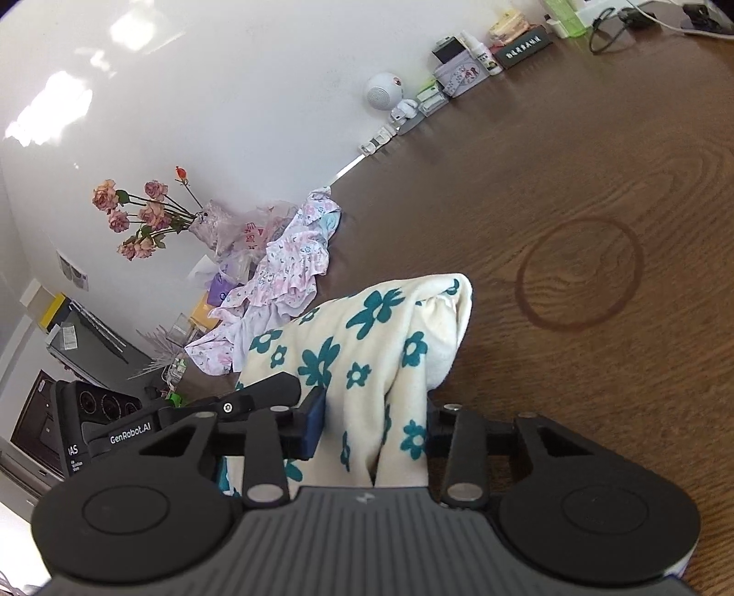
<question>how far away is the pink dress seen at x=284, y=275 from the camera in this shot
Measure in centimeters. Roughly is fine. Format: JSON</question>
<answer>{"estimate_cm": 49}</answer>
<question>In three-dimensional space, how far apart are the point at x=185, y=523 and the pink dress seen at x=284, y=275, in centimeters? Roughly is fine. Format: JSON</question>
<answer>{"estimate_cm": 47}</answer>
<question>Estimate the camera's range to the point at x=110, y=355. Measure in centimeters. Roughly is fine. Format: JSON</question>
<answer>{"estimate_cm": 249}</answer>
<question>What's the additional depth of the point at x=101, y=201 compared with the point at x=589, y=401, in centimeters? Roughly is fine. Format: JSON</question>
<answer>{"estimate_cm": 56}</answer>
